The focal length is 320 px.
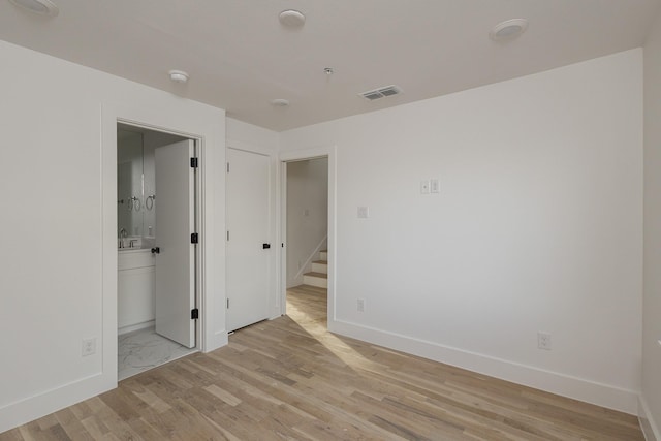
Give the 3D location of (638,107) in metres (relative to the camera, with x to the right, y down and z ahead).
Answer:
(2.00, -0.73, 2.10)

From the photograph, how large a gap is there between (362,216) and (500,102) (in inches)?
63.3

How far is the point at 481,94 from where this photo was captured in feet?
8.80

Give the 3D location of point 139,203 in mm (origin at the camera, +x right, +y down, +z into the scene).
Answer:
(-2557, -222, 4336)

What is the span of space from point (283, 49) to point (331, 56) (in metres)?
0.32

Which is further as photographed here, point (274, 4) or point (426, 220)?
point (426, 220)

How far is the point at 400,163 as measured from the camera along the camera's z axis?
316cm

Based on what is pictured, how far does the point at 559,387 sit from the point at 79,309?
11.6 ft

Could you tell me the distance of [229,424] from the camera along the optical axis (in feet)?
6.72

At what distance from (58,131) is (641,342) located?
13.5 feet

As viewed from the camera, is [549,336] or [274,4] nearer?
[274,4]

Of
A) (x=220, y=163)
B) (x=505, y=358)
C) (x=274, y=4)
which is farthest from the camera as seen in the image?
(x=220, y=163)

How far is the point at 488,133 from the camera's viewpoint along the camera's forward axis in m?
2.67

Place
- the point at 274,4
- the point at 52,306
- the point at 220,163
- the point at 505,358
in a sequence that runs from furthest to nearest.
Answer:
the point at 220,163, the point at 505,358, the point at 52,306, the point at 274,4

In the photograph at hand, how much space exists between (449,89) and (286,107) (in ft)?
4.94

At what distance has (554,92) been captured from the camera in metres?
2.37

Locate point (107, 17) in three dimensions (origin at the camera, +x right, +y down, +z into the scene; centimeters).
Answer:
(-120, -109, 174)

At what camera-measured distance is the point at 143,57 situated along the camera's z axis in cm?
218

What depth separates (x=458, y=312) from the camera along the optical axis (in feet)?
9.32

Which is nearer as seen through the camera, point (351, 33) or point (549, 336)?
point (351, 33)

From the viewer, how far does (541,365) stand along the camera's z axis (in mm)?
2447

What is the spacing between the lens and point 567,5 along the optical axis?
1.64m

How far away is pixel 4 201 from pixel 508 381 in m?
3.75
